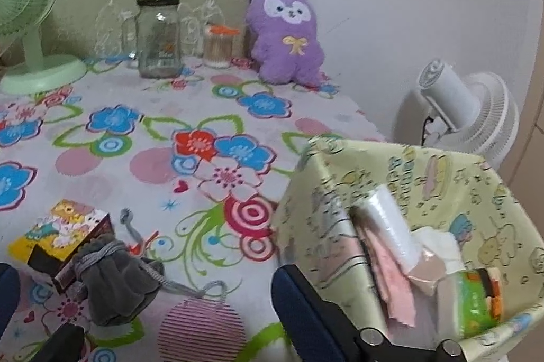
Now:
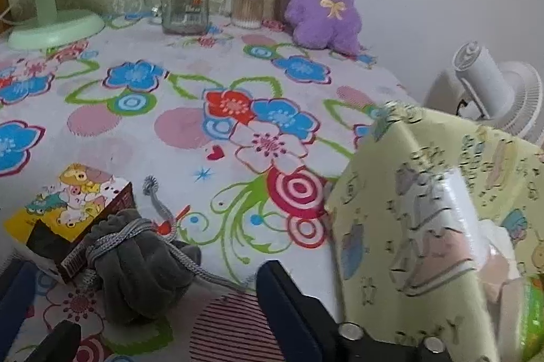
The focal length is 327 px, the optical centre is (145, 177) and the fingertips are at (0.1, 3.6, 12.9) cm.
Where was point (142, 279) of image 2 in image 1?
[118, 286]
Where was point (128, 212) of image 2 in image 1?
[106, 236]
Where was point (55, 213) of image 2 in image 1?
[49, 239]
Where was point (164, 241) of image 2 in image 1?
[135, 258]
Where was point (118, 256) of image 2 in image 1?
[99, 269]
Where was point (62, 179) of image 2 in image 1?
[54, 212]
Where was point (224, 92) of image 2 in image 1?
[191, 132]
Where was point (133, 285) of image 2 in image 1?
[111, 291]
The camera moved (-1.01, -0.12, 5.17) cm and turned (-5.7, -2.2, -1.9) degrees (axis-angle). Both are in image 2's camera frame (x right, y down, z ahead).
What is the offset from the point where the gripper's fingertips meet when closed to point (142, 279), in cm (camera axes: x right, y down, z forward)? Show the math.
Match in image 1: (118, 286)
Lens distortion: small
Without the rotation = (118, 286) rotated by (5.7, 2.2, 1.9) degrees = (128, 250)
Disparity in y = 250 - 279 = -29 px
Pixels from centre = 250 - 177 = 73 px
Depth = (focal length × move down - pixels from centre × move ahead) / disparity = (327 × (-0.12) - 73 × 5.17) / (-29) = (-39.24 - 377.41) / (-29) = -416.65 / (-29) = 14.4 cm
Right of the camera = (x - centre x) × depth / focal length = (142 - 145) × 14.4 / 327 = -0.1 cm
Down from the camera = (y - centre y) × depth / focal length = (279 - 177) × 14.4 / 327 = 4.5 cm
Offset = (right, down, depth) - fingertips = (-0.1, 4.5, 14.4) - (0.1, 3.6, 12.9) = (-0.2, 0.9, 1.5) cm
If I closed now, would that point be between the fingertips? maybe
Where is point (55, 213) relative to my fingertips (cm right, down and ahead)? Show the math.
Match in image 1: (49, 239)
Lens distortion: too large to triangulate
Depth ≈ 18.9 cm
Right of the camera ≈ -5.3 cm
Down from the camera ≈ 2.2 cm
Offset = (right, down, depth) - fingertips = (-5.3, 2.2, 18.9) - (0.1, 3.6, 12.9) = (-5.4, -1.4, 6.0) cm
If I closed now, would that point be between the fingertips? no
